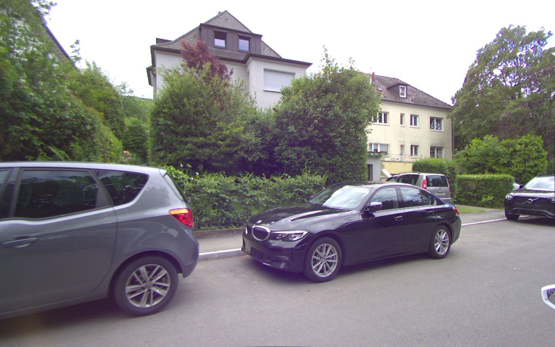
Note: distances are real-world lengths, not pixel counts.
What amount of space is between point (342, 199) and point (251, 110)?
945cm

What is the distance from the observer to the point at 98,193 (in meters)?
2.89

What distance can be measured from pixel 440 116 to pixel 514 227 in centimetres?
2495

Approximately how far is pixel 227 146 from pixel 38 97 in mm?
6073

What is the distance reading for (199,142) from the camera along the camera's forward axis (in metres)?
11.1

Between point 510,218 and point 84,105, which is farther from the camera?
point 510,218

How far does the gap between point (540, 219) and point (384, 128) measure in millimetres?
17655

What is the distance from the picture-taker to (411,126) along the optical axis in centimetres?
2844

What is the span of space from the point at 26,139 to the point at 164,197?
167 inches

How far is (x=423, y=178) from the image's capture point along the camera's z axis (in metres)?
11.9

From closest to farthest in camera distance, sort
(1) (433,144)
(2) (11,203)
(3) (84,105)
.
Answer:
(2) (11,203) → (3) (84,105) → (1) (433,144)

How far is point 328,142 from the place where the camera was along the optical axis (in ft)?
40.1

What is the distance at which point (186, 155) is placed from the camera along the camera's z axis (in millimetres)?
11174

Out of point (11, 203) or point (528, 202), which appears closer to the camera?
point (11, 203)

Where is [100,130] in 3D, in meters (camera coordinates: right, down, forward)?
(-4.24, -1.03, 6.74)

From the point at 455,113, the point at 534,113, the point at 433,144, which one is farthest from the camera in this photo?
the point at 433,144

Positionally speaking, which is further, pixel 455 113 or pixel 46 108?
pixel 455 113

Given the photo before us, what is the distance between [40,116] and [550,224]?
14.4 metres

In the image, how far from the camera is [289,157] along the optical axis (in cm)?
1161

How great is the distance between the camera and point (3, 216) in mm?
2454

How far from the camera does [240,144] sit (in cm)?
1168

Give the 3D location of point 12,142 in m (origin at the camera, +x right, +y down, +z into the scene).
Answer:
(-4.93, -0.58, 5.26)

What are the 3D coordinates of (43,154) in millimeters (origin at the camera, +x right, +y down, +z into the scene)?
(-4839, -420, 5830)
